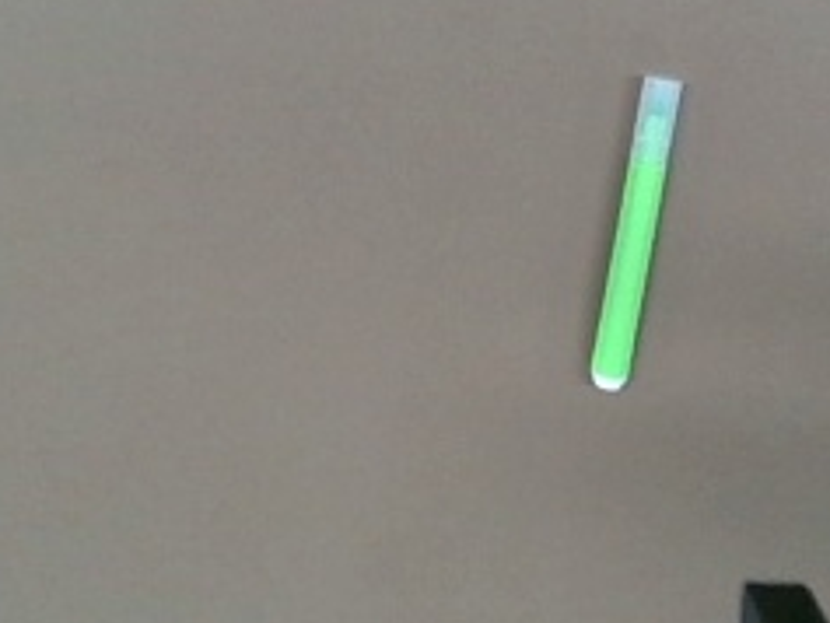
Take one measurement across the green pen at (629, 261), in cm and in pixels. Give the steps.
Actual size ≈ 13.4 cm
Edge pixels: (606, 390), (664, 77)
Apparent size = √((664 - 606)² + (390 - 77)²) = 318 px
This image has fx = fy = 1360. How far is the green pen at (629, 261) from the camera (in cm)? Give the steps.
Depth = focal length × actual size / apparent size = 1360 × 13.4 / 318 = 57.3 cm
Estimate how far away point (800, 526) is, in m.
0.59
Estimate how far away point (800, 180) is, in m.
0.56
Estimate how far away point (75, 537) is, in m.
0.59
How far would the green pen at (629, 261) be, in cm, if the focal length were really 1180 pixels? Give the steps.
Depth = focal length × actual size / apparent size = 1180 × 13.4 / 318 = 49.7 cm
